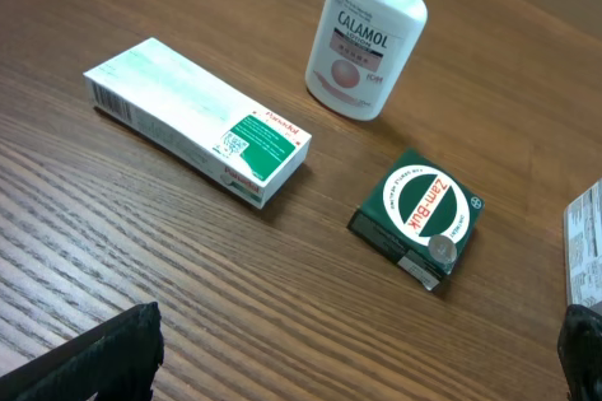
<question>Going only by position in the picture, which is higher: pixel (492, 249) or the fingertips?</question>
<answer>pixel (492, 249)</answer>
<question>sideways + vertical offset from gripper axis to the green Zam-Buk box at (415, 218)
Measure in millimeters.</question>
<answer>30 mm to the right, 54 mm down</answer>
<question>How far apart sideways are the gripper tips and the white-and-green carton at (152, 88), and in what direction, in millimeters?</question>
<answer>119 mm to the left</answer>
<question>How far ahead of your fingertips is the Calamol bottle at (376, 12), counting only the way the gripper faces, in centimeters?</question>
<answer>18.7 cm</answer>
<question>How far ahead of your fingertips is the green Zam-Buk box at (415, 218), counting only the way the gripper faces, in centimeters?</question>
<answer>13.5 cm</answer>
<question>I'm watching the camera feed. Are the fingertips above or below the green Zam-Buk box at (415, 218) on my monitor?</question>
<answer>below</answer>
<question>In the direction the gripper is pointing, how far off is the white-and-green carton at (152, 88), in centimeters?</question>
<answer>16.0 cm</answer>
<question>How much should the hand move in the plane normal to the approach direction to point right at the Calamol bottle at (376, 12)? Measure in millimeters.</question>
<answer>7 mm to the right, 54 mm up</answer>
